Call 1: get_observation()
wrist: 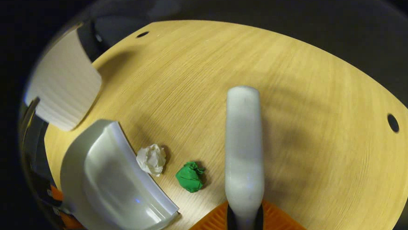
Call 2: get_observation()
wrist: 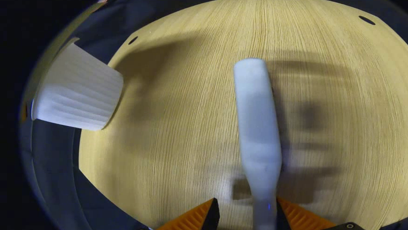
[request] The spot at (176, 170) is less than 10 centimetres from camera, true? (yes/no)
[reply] No.
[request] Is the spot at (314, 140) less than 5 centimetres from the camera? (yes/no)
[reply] No.
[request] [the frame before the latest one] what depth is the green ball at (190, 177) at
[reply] Approx. 15.0 centimetres.
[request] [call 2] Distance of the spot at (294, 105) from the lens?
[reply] Approx. 14.6 centimetres.
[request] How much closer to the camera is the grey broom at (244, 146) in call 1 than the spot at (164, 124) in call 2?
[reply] 11.0 centimetres.
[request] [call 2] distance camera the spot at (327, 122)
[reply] Approx. 12.0 centimetres.
